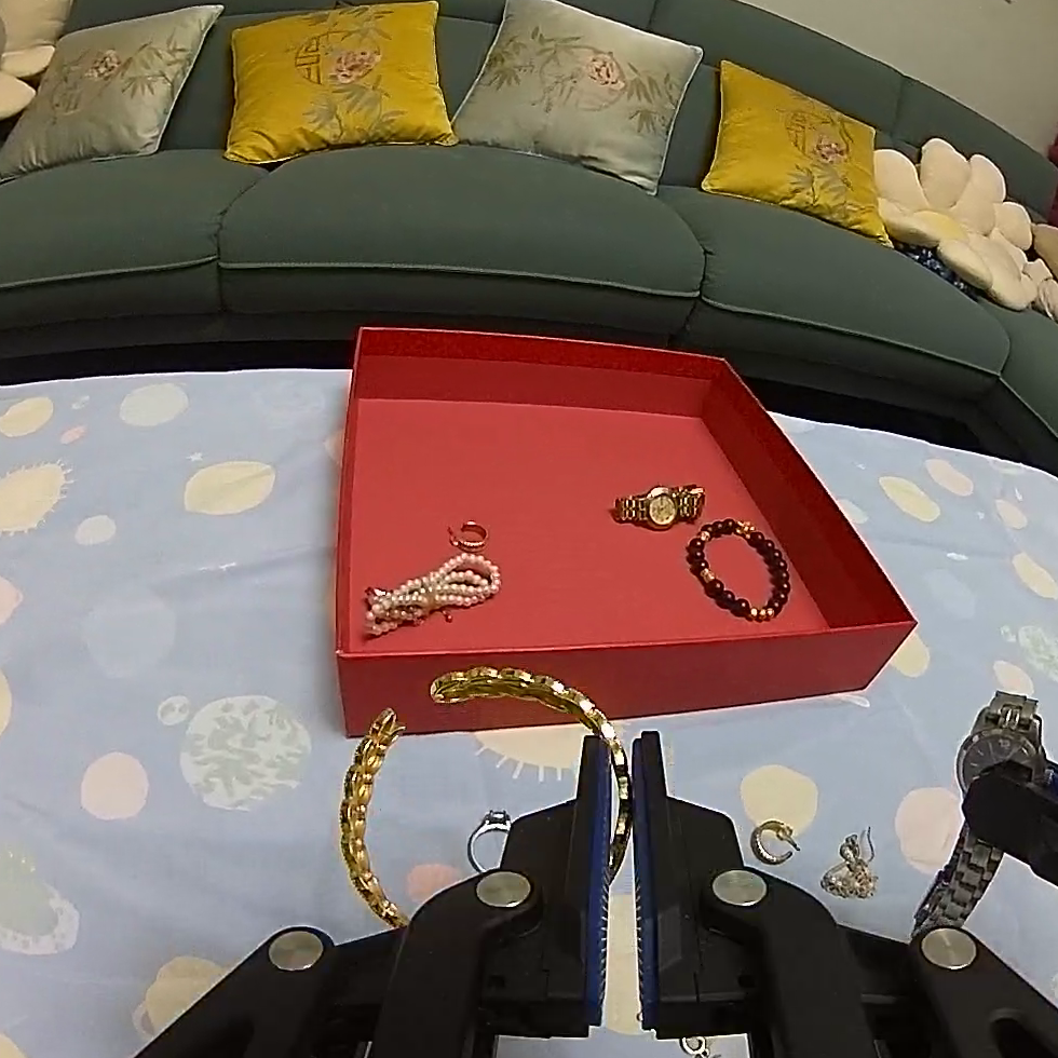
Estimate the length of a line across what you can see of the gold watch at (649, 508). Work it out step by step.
Actual size ≈ 5.1 cm
Opposite edges: (612, 508), (703, 508)
Size in the image = 703 - 612 = 91 px
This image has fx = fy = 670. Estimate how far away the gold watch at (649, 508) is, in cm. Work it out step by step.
Distance from the camera = focal length * actual size / size in the image = 670 * 5.1 / 91 = 37.5 cm
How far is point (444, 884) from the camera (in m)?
0.20
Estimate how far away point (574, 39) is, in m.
0.96
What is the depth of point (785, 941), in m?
0.07
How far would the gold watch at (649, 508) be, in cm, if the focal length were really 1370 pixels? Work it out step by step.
Distance from the camera = focal length * actual size / size in the image = 1370 * 5.1 / 91 = 76.8 cm
